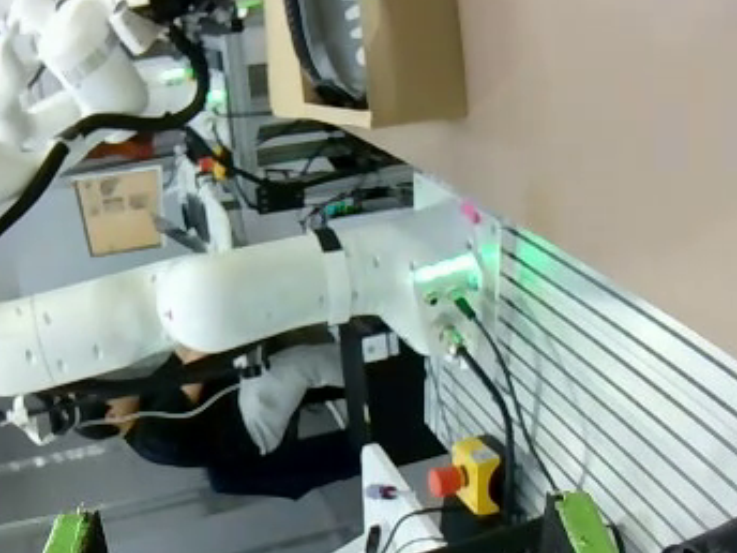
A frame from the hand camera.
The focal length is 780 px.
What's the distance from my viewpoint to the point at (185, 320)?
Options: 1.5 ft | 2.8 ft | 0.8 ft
2.8 ft
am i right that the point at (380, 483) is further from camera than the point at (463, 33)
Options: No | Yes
Yes
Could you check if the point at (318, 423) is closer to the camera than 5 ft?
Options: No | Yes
No
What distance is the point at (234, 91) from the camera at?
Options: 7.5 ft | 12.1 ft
7.5 ft
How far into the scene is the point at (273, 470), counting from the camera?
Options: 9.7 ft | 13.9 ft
9.7 ft
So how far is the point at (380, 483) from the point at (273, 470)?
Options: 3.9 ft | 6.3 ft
6.3 ft
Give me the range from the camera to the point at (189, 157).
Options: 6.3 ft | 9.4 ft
9.4 ft
